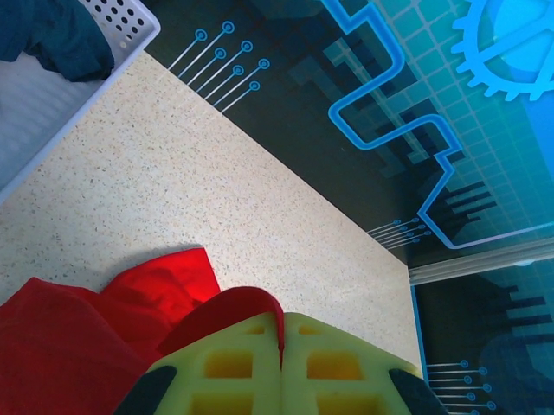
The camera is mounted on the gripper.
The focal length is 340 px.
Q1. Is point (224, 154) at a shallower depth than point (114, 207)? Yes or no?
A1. No

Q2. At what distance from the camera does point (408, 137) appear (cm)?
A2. Approximately 61.3 centimeters

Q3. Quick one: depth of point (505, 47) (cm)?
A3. Approximately 46.7 centimeters

